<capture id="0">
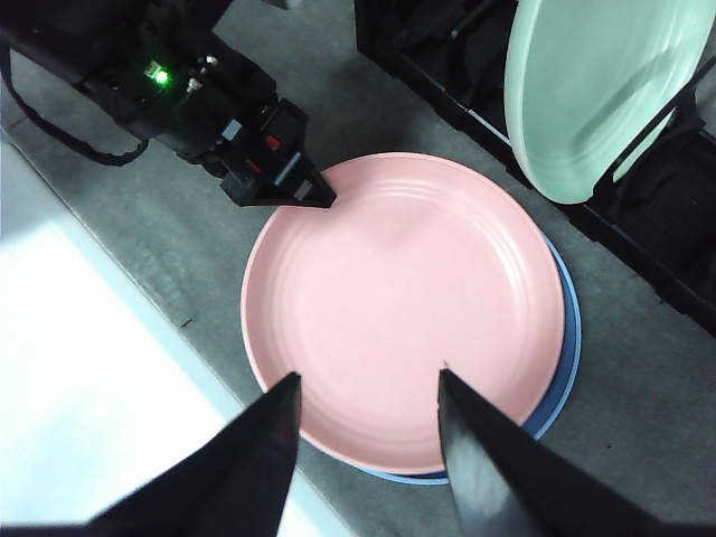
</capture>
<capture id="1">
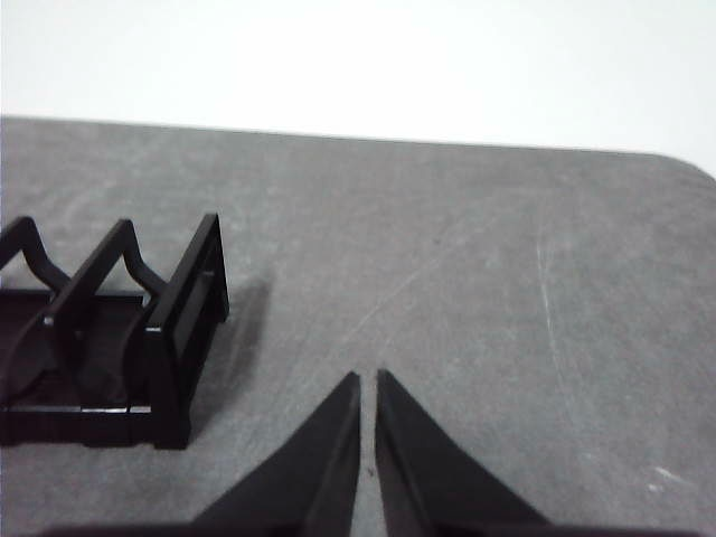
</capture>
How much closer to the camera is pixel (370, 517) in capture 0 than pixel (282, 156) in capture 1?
320 mm
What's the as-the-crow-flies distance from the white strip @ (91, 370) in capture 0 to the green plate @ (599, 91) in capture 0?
about 391 mm
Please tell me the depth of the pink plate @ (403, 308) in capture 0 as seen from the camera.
about 339 mm
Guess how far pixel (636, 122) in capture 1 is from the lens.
about 691 mm
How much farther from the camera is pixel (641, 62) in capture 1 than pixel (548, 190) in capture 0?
329 mm
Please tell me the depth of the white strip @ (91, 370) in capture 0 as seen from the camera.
about 342 mm
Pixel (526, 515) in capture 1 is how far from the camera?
about 67 mm
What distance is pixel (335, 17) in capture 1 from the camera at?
about 626 mm
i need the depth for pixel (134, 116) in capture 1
about 692 mm
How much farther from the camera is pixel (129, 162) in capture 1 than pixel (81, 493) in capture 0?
263 mm
